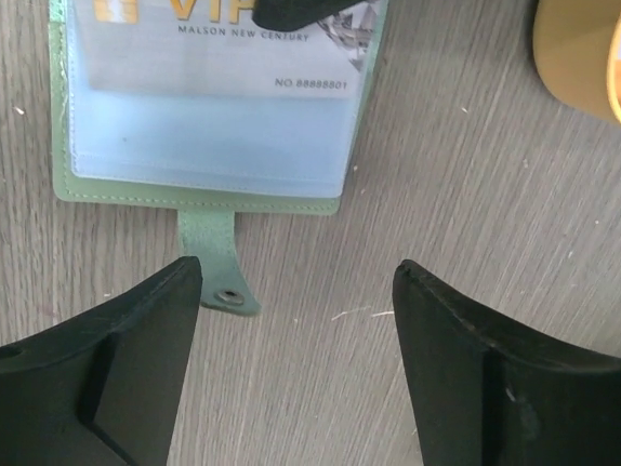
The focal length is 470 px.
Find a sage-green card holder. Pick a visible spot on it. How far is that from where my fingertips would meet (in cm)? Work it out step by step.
Where the fingertips would meet: at (293, 269), depth ~ 14.9 cm
Sage-green card holder: at (208, 104), depth ~ 14.7 cm
Forward = object depth - fingertip depth = 14.7 - 14.9 = -0.2 cm
Right of the fingertips ~ -2.7 cm
Down from the fingertips ~ -5.2 cm
Distance = sqrt(forward**2 + right**2 + down**2) = sqrt((-0.2)**2 + (-2.7)**2 + (-5.2)**2) = 5.9 cm
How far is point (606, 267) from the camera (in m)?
0.274
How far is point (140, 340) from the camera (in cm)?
9.6
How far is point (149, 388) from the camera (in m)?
0.103
